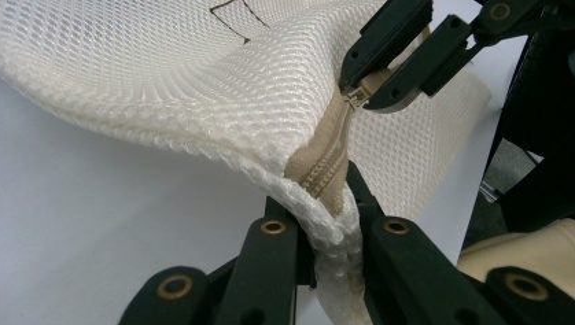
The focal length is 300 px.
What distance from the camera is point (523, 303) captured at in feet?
0.165

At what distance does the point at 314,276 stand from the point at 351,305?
1.3 centimetres

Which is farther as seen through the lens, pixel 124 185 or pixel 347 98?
pixel 124 185

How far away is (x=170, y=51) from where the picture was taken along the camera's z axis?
0.173 meters

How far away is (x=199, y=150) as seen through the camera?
0.081m

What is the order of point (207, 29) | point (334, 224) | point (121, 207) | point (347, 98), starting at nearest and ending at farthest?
point (334, 224)
point (347, 98)
point (121, 207)
point (207, 29)

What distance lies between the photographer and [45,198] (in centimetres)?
11.7

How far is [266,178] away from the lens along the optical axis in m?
0.076

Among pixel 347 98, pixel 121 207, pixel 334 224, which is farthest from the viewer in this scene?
pixel 121 207

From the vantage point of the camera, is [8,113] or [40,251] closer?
[40,251]

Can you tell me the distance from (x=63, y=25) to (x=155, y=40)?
0.148ft

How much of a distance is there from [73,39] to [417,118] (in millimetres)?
195

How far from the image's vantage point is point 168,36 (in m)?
0.177

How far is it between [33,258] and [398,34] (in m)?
0.151

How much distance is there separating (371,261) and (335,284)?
1.3 cm

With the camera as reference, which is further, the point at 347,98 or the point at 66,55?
the point at 66,55

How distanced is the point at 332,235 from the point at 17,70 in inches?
4.69

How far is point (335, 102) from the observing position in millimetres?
97

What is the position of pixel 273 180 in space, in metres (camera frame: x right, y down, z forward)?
(-0.003, 0.005, 0.076)

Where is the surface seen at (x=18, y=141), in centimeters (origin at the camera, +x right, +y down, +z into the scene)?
(-11.4, -0.9, 12.5)

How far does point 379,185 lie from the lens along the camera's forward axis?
0.167 metres

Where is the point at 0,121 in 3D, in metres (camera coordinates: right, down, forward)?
(-0.124, -0.018, 0.128)

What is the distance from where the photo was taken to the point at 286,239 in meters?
0.066
